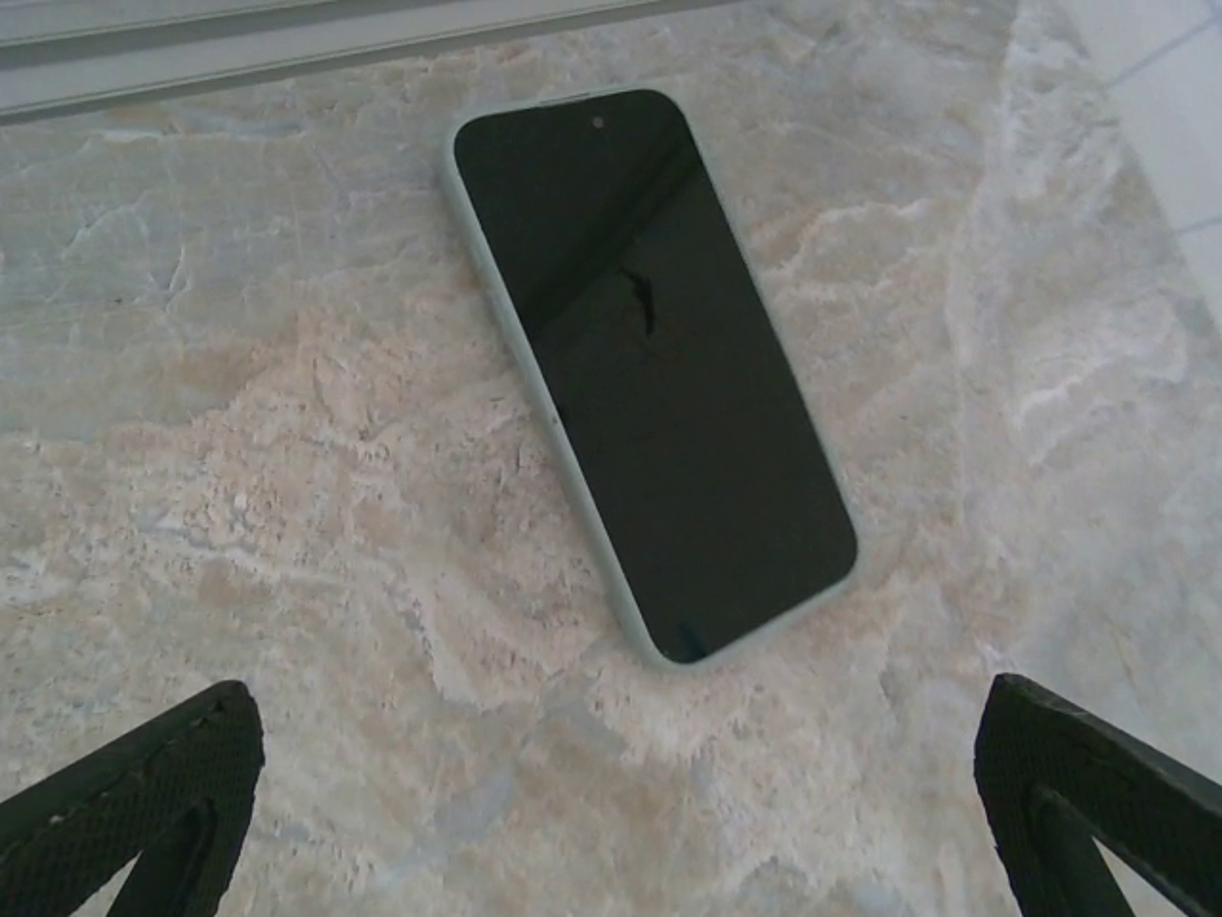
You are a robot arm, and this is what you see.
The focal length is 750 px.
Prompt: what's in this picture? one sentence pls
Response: A phone with a dark screen and a pale green edge lies face up on a beige and grey marbled surface, with two black gripper fingers at the bottom corners.

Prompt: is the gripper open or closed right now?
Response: Open, jaws wide apart

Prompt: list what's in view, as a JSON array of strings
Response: ["phone with pale green edge", "marbled stone-look surface", "white tiles", "pale ridged frame or trim", "two black gripper fingers"]

